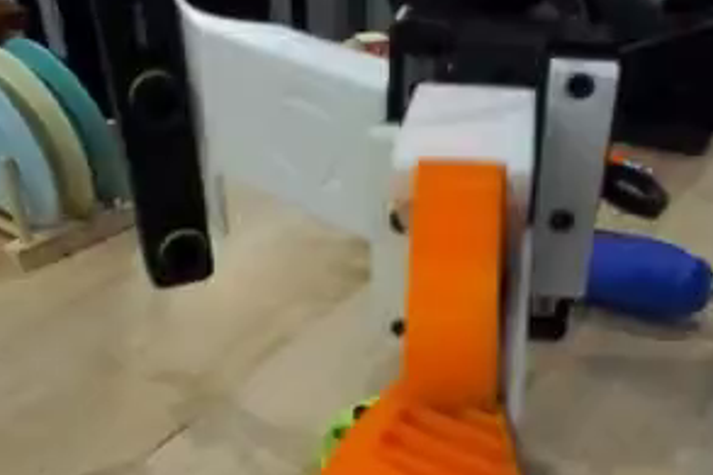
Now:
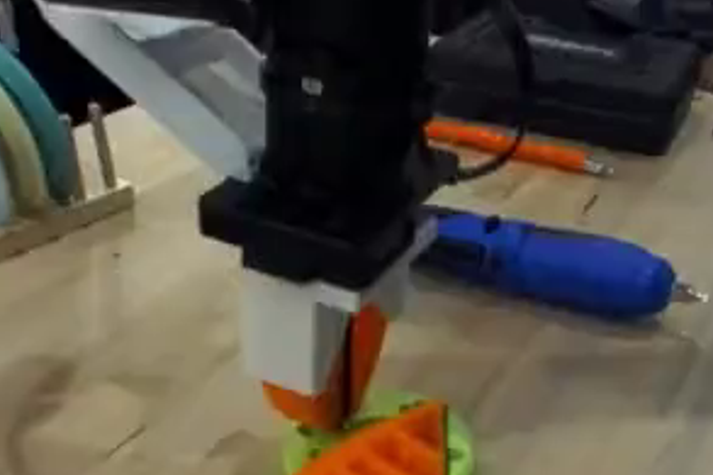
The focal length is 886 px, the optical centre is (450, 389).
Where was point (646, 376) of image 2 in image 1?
[683, 376]
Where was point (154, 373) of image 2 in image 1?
[195, 372]
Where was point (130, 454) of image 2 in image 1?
[171, 451]
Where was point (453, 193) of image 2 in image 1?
hidden
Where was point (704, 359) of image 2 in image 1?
out of view
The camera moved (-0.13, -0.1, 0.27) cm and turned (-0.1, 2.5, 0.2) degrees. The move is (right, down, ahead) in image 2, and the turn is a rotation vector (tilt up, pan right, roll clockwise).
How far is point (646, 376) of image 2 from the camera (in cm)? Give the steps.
In image 1: (683, 376)
Lens distortion: small
Corrected for the turn = (683, 376) rotated by (0.1, -2.5, -0.2) degrees = (642, 374)
Parallax in x = 642 - 646 = -4 px, too small to triangulate
Depth ≈ 50.4 cm
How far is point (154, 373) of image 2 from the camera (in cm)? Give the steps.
In image 1: (195, 372)
Lens distortion: small
Corrected for the turn = (195, 372) rotated by (0.1, -2.5, -0.2) degrees = (153, 371)
Parallax in y = 371 - 373 = -2 px, too small to triangulate
Depth ≈ 47.7 cm
